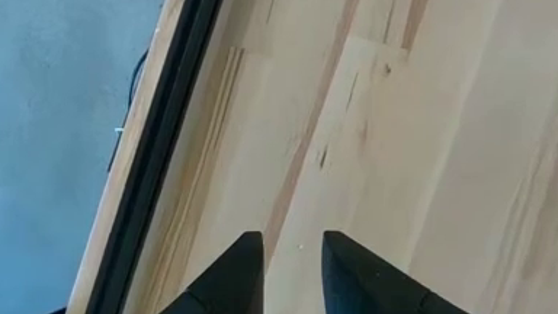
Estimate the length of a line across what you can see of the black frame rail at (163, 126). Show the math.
Physical size ≈ 2.6 cm
Opposite edges: (146, 121), (179, 132)
Apparent size = √((179 − 146)² + (132 − 121)²) = 35 px
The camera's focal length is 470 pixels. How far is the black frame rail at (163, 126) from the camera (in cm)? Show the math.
Distance from the camera = focal length × physical size / apparent size = 470 × 2.6 / 35 = 34.9 cm
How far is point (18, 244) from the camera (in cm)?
144.3
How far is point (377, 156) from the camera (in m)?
0.32
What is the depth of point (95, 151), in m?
1.39
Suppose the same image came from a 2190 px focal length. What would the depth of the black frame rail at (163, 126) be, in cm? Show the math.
Distance from the camera = focal length × physical size / apparent size = 2190 × 2.6 / 35 = 162.7 cm
